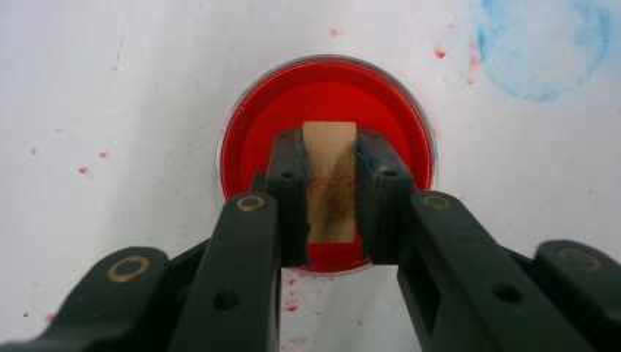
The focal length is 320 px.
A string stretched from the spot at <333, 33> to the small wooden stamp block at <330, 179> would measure 2.4 inches.
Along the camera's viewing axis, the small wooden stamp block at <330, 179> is 4.0 inches out.
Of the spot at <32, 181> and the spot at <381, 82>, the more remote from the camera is the spot at <32, 181>.
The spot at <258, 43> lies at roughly 4.9 inches from the camera.
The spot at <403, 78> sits 4.8 inches from the camera.
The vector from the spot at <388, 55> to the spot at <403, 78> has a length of 0.4 inches.
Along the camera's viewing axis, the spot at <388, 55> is 4.8 inches out.
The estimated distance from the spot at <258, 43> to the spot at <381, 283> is 4.3 inches.
